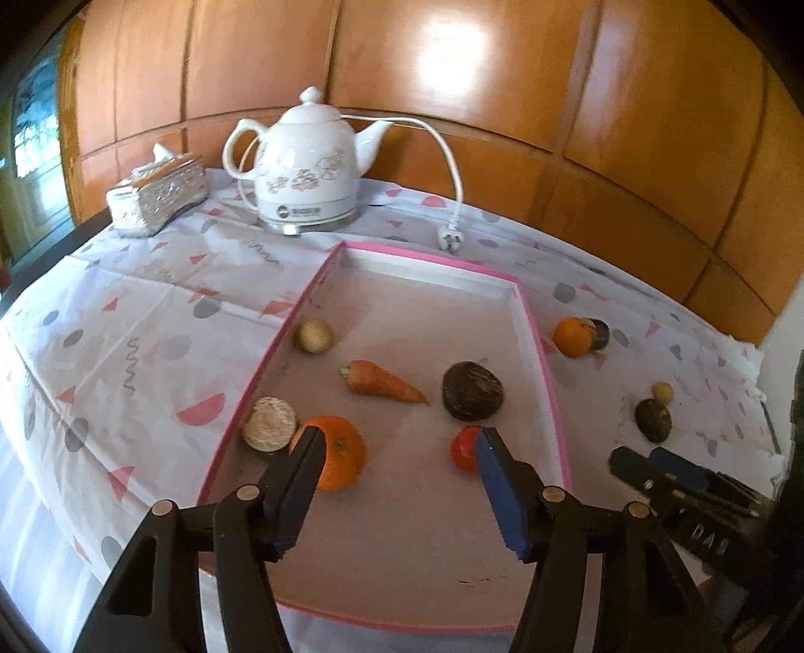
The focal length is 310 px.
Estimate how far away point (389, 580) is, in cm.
12.4
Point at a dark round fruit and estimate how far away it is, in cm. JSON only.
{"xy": [473, 395], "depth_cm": 18.8}
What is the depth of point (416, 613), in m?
0.112
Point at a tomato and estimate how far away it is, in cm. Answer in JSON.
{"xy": [462, 447], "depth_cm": 16.5}
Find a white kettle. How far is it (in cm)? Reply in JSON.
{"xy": [311, 159], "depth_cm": 30.5}
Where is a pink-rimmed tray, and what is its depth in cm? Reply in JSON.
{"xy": [406, 549], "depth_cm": 13.7}
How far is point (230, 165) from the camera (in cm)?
33.1
